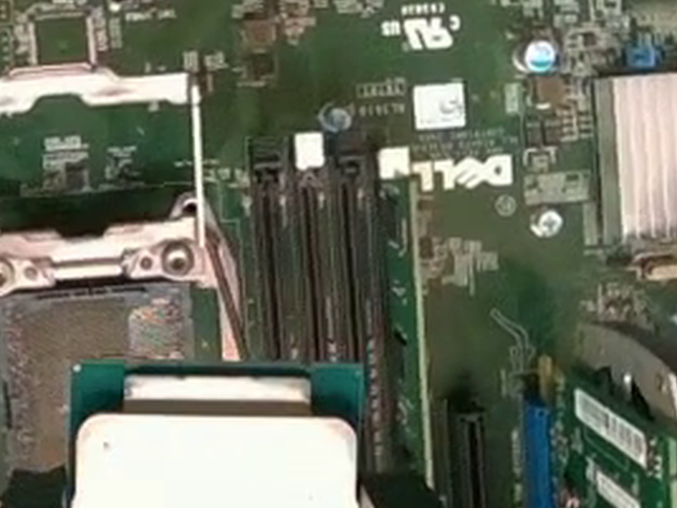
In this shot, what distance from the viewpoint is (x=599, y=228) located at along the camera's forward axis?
0.936 ft

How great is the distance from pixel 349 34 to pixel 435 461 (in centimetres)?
11.8

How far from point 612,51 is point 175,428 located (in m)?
0.18

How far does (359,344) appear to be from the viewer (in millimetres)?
275

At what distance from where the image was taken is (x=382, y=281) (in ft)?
0.89

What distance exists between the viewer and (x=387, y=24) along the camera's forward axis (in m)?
0.27

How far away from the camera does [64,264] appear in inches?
9.96

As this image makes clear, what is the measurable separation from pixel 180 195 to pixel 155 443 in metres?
0.13

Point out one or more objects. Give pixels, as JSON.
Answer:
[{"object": "socket", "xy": [92, 357]}]

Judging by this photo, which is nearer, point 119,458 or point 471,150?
point 119,458

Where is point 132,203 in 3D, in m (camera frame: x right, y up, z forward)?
(-0.055, 0.013, 0.262)

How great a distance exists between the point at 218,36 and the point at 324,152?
41 mm

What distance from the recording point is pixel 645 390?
0.23 m

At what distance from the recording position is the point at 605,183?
0.916ft

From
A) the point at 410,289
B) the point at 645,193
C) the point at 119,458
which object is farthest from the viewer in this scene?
the point at 645,193

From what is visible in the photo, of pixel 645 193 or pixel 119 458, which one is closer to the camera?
pixel 119 458

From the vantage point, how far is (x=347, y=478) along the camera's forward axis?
0.15m

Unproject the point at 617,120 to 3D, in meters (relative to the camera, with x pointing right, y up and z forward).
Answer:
(0.070, 0.035, 0.268)
